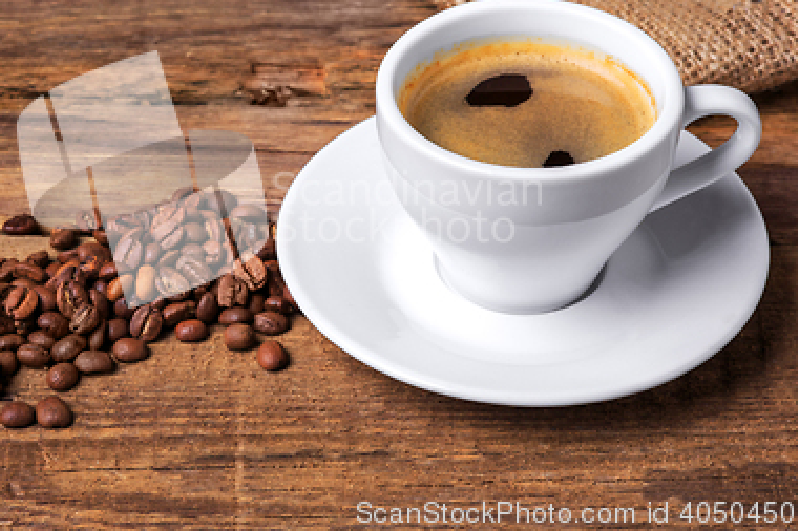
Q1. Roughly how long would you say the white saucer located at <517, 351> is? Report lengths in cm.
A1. 13.6cm

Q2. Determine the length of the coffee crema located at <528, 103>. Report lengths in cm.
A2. 7.5cm

